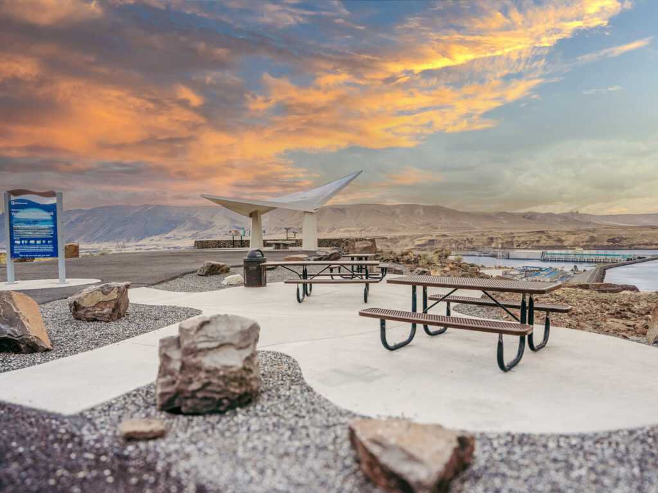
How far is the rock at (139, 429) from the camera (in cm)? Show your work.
Edges: (118, 429), (166, 429)
True size ≈ 27.6 cm
Apparent size = 166 − 118 = 48 px
Focal length ≈ 390 px
Depth = focal length × true size / apparent size = 390 × 27.6 / 48 = 224.2 cm
